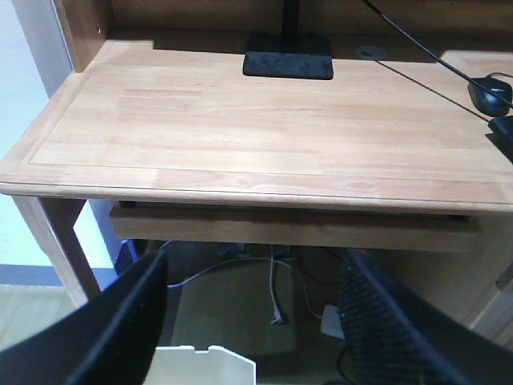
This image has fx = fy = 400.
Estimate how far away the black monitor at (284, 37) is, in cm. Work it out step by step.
Actual size ~ 16.7 cm
Edges: (250, 36), (328, 40)
Size in the image = sqrt((328 - 250)**2 + (40 - 36)**2) = 78 px
Distance = focal length * actual size / size in the image = 400 * 16.7 / 78 = 85.6 cm
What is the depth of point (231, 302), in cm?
122.5
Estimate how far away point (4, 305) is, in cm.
120.4
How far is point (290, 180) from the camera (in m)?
0.54
